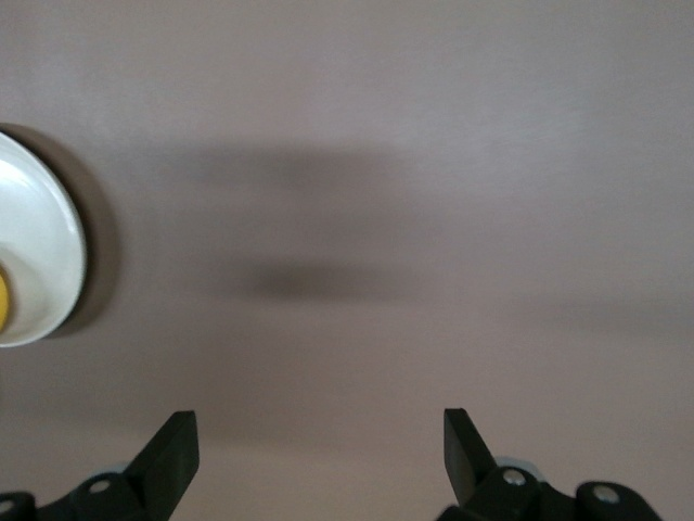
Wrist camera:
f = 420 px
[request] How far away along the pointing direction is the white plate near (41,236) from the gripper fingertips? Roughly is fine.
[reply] About 8 inches.
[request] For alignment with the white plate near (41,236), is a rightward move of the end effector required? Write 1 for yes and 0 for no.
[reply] 0
